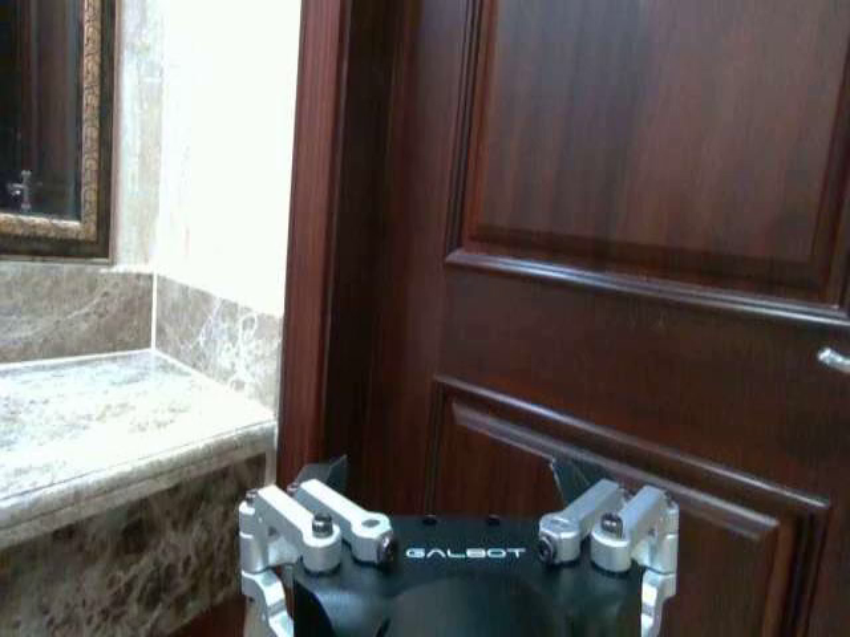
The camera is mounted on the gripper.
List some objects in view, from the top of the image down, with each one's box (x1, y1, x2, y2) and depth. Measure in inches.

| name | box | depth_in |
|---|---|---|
| dark brown wooden door | [352, 0, 850, 637] | 20.0 |
| ornate framed mirror | [0, 0, 116, 257] | 26.2 |

